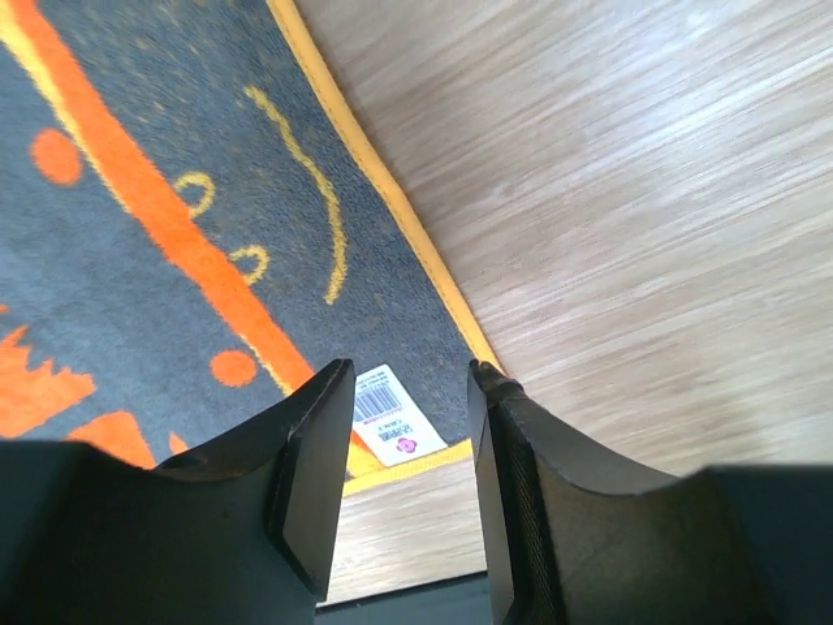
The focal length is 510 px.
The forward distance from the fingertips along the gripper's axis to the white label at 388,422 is 18 mm.
